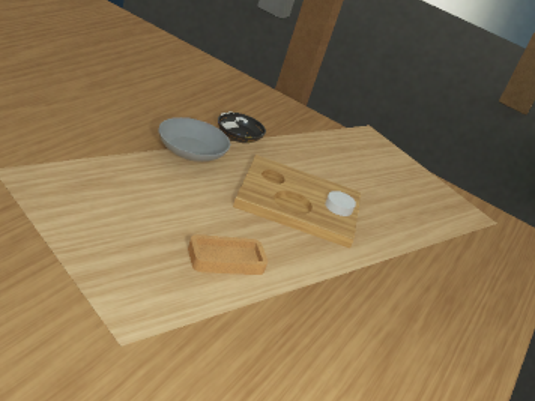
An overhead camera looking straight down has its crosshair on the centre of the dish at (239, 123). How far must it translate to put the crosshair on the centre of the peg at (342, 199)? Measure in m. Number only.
0.201

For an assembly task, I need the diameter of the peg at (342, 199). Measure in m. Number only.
0.037

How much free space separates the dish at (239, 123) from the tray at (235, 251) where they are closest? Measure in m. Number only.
0.228

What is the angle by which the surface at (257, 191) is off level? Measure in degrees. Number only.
0

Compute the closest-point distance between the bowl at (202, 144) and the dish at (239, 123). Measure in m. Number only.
0.022

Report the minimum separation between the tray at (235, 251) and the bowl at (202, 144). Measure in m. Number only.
0.149

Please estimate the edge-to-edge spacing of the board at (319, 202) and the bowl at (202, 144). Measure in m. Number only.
0.035

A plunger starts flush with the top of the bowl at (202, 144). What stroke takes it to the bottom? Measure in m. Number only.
0.019

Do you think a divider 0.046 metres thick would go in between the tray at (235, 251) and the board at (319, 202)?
yes

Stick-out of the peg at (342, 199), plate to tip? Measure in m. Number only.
0.012

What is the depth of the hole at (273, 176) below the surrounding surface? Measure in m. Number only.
0.010

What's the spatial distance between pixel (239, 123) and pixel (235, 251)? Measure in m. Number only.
0.306

